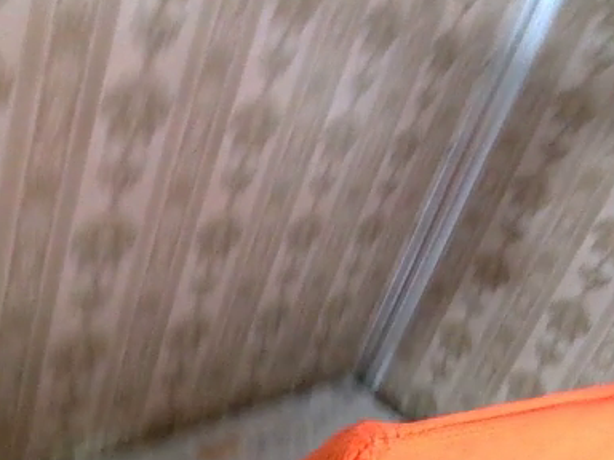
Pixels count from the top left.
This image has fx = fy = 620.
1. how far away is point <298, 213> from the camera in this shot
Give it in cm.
79.2 cm
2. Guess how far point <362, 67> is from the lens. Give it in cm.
73.8 cm
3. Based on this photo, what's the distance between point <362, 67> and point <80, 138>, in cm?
33.9 cm
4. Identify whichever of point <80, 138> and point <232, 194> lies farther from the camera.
Point <232, 194>
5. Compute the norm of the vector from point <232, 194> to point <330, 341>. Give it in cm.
39.6 cm
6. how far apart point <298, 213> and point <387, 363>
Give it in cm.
43.4 cm
